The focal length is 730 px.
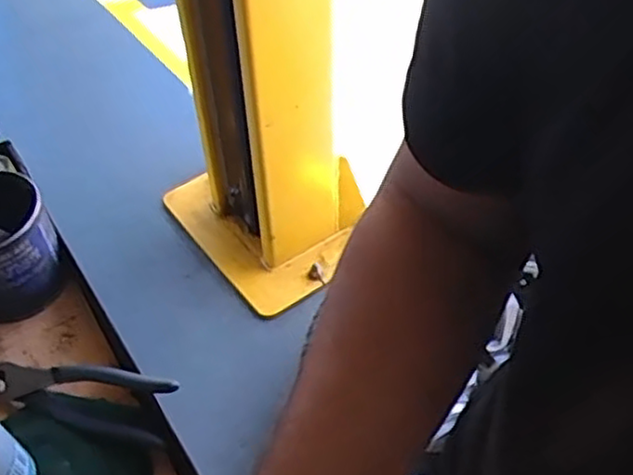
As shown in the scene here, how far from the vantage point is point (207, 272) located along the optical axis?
1724 mm

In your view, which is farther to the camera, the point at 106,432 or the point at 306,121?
the point at 306,121

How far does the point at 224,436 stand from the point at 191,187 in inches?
25.82

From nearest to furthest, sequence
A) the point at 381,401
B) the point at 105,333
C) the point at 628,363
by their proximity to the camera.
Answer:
the point at 381,401
the point at 628,363
the point at 105,333

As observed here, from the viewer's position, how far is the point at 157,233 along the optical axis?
1778 mm

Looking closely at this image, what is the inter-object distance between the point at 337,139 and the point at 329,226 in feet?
0.77

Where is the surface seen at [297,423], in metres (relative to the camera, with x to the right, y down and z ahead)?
(-0.010, 0.097, 0.378)

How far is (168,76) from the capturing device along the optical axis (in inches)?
102.38

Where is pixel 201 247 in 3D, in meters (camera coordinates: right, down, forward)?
(-0.286, 0.025, 1.785)

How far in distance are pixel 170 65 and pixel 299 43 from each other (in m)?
1.38

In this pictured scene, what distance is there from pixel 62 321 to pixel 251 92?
74.1cm

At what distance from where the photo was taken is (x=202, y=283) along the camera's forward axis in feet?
5.59

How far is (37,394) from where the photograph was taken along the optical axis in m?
0.59

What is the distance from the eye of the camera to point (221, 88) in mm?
1638

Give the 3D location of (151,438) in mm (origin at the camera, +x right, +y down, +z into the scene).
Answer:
(-126, 152, 543)

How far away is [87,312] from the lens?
2.178 ft

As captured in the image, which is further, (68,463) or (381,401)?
(68,463)

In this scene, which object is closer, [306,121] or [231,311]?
[306,121]

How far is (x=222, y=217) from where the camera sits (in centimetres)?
178.3

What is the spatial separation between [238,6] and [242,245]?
714 millimetres

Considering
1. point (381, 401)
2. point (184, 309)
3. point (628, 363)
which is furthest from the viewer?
point (184, 309)

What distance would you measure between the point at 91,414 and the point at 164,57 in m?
2.17

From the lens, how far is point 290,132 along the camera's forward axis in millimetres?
1459
